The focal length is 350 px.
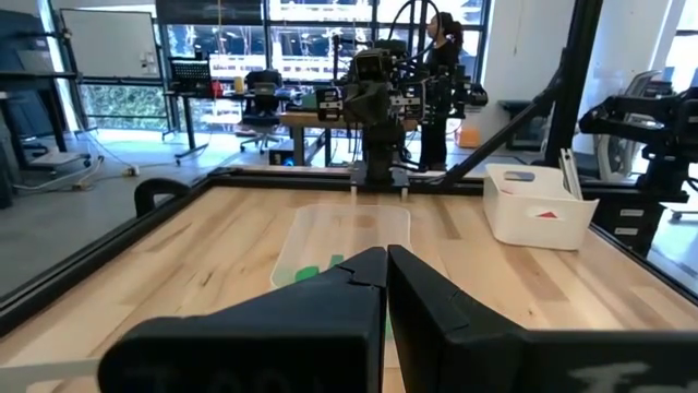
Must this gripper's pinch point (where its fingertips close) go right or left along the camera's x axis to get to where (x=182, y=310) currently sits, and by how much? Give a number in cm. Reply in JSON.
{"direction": "left", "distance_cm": 19.3}

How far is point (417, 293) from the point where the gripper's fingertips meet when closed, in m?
0.037

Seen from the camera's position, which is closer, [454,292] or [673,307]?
[454,292]

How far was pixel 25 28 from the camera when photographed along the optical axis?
347.2 centimetres

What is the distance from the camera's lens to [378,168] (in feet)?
2.462

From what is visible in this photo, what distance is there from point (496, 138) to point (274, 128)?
119.41 inches

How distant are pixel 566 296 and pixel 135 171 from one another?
3924mm

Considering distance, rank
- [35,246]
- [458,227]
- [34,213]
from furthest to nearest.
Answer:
1. [34,213]
2. [35,246]
3. [458,227]

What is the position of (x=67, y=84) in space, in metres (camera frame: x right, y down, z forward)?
(-3.216, -1.299, 3.932)

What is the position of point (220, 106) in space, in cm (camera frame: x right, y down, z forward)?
(-154.1, -109.4, 411.6)

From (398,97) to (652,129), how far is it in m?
0.564

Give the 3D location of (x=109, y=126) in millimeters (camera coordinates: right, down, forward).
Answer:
(-2988, -909, 4301)

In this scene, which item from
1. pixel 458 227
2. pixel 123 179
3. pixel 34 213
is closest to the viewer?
pixel 458 227

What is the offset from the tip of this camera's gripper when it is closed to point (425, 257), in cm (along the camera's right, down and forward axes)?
(9.5, 6.2, 39.5)

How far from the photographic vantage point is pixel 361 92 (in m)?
0.575

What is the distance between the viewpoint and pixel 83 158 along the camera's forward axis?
3.589 metres

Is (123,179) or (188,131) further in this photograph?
(188,131)

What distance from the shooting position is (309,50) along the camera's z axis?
13.116 feet

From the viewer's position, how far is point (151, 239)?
0.531m

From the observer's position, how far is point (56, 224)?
241.7cm

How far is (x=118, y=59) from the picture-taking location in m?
3.895

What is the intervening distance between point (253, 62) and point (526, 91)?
311.6cm

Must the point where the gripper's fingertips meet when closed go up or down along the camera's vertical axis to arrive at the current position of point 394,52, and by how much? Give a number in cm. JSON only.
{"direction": "up", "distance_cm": 27.9}

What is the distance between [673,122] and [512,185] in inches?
14.19

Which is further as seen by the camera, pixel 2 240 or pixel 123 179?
pixel 123 179

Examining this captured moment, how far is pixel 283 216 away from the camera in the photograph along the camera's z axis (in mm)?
628

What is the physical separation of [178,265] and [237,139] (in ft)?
13.906
